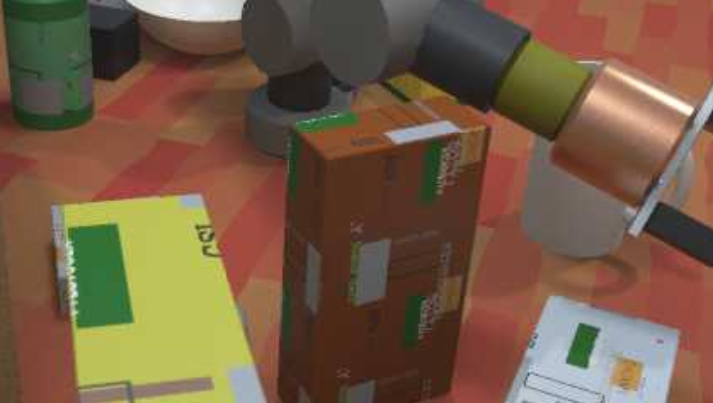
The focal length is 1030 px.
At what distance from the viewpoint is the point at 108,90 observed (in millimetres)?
891

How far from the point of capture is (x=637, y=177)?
520 millimetres

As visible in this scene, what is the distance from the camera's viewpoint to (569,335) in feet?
1.73

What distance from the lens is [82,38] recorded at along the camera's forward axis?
80.0cm
